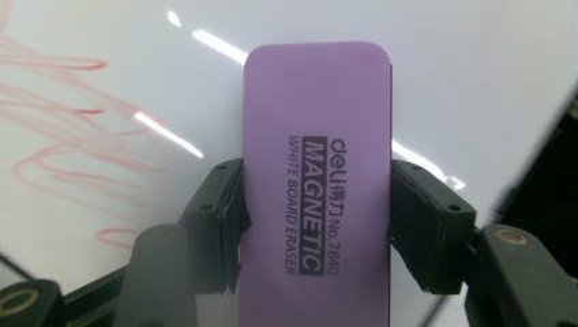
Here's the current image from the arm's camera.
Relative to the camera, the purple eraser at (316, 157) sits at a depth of 8.5 centimeters.
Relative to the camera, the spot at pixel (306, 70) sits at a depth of 8.7 centimeters.
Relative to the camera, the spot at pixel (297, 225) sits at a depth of 8.4 centimeters.
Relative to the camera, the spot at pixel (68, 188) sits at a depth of 12.9 centimeters.
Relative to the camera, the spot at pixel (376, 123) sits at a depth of 8.3 centimeters.
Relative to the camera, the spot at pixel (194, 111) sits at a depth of 12.8 centimeters.
